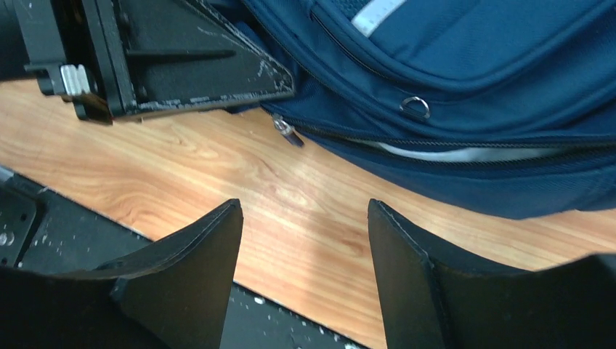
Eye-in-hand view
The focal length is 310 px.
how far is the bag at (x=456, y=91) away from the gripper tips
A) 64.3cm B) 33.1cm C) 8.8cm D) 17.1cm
C)
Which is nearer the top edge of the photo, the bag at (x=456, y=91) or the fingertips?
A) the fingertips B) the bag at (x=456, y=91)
B)
